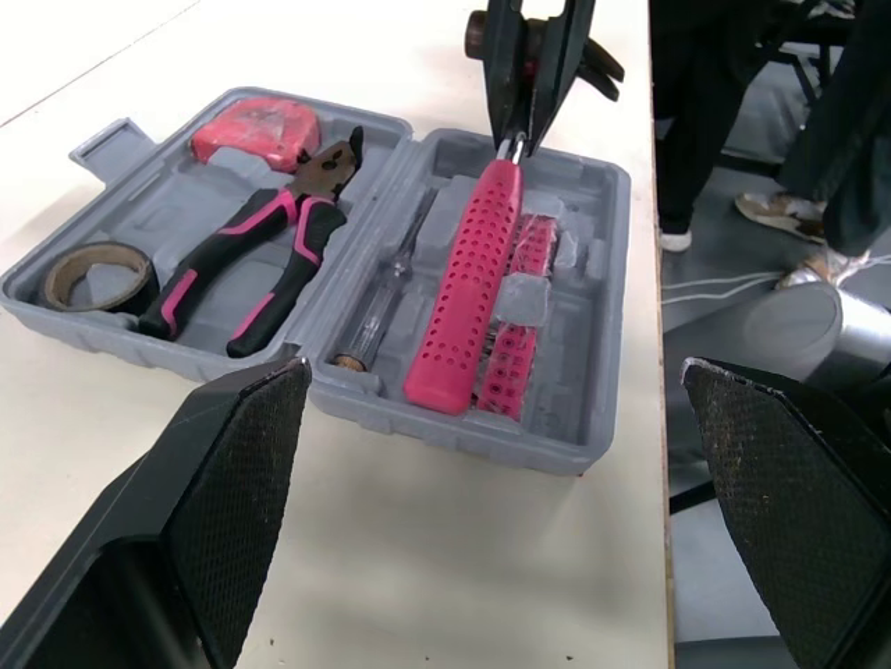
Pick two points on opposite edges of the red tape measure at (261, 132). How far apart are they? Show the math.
Real span ≈ 6.3 cm
Endpoints: (204, 124), (318, 140)
Span in pixels = √((318 - 204)² + (140 - 124)²) = 115 px
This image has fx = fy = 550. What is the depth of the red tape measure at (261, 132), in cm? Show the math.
Depth = focal length · real span / span in pixels = 550 · 6.3 / 115 = 30.1 cm
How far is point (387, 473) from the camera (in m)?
0.195
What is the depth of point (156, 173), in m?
0.278
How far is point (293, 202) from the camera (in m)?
0.270
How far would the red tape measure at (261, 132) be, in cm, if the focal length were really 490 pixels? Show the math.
Depth = focal length · real span / span in pixels = 490 · 6.3 / 115 = 26.8 cm
